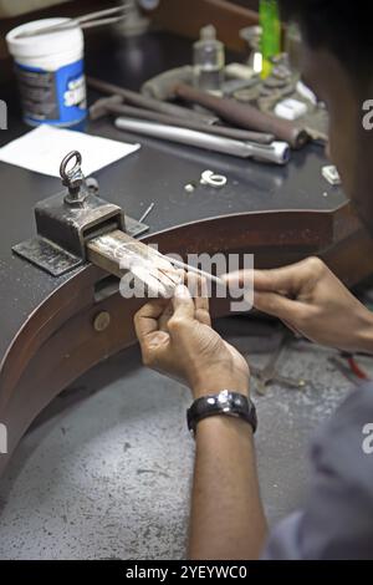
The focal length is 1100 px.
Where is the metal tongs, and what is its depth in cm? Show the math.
Location: (81, 21)
Edge pixels: (16, 36), (126, 11)
Apparent span = sqrt((126 - 16)**2 + (36 - 11)**2) = 113 px
True span ~ 14.8 cm
Depth = focal length * true span / apparent span = 1100 * 14.8 / 113 = 144.1 cm
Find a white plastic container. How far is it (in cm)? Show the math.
Location: (50, 74)
Edge pixels: (37, 20), (62, 126)
Apparent span = sqrt((62 - 37)**2 + (126 - 20)**2) = 109 px
True span ~ 13.1 cm
Depth = focal length * true span / apparent span = 1100 * 13.1 / 109 = 132.2 cm
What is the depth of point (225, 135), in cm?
130.8
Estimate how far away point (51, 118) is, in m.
1.36
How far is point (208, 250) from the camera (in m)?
1.22
